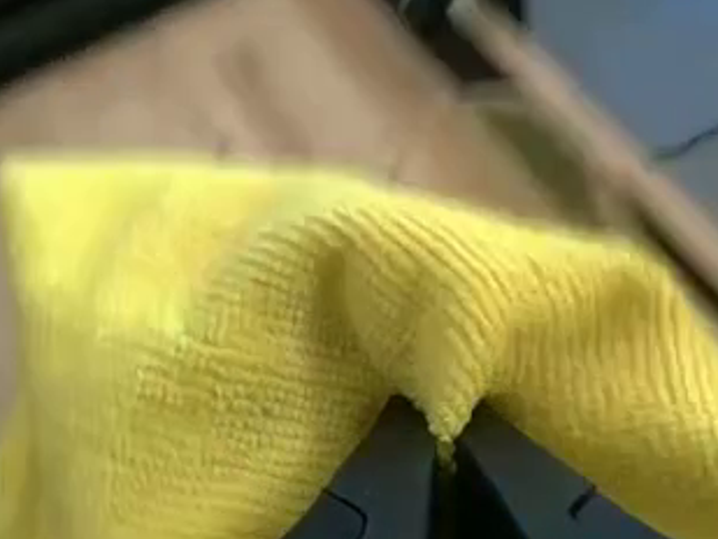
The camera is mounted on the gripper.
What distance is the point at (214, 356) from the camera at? Approximately 0.123 meters
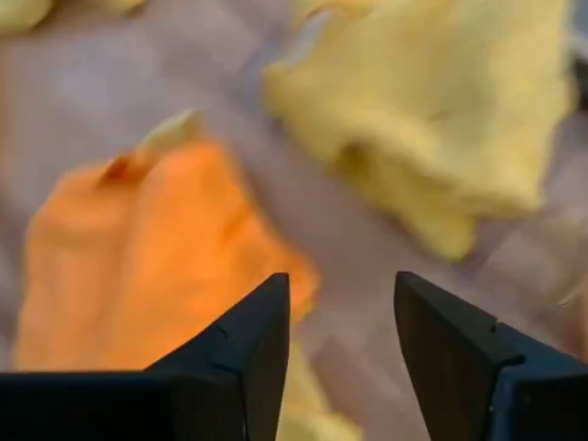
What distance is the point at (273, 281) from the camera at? Approximately 0.098 meters
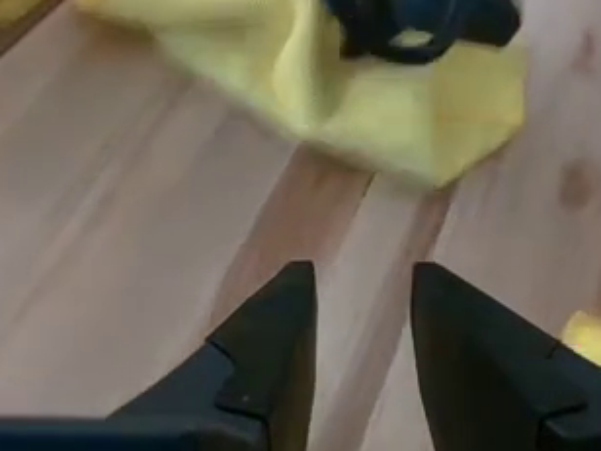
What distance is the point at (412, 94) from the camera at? Approximately 0.349 meters
